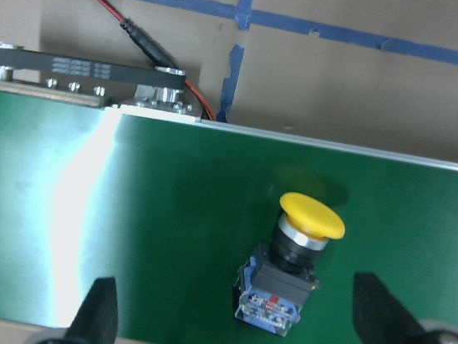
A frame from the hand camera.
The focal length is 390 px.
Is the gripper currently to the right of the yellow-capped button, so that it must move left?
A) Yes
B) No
B
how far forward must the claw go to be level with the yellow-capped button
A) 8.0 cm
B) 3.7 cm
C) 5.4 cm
C
